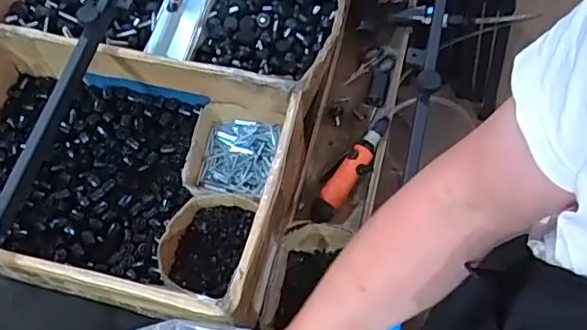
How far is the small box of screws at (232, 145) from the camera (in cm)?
89.2
